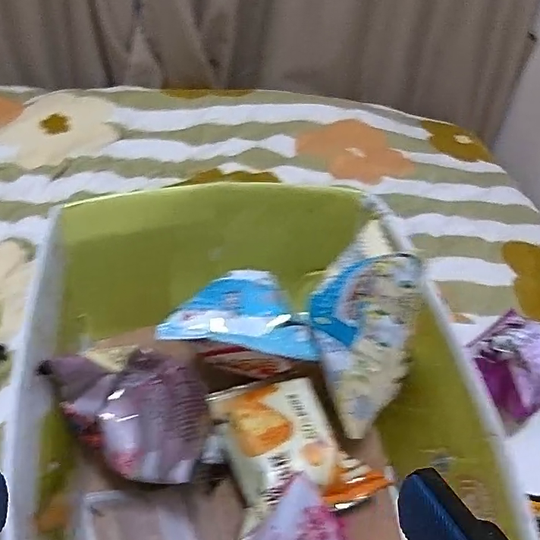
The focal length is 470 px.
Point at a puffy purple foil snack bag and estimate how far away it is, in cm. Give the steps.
Pixel: (139, 409)
Opposite edges: (69, 421), (208, 412)
Span in the image = sqrt((208 - 69)**2 + (421 - 412)**2) = 139 px
Actual span ~ 8.5 cm
Depth = focal length * actual span / span in the image = 470 * 8.5 / 139 = 28.7 cm
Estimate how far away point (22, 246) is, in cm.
75.9
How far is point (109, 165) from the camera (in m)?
0.93
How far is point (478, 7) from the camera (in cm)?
99.8
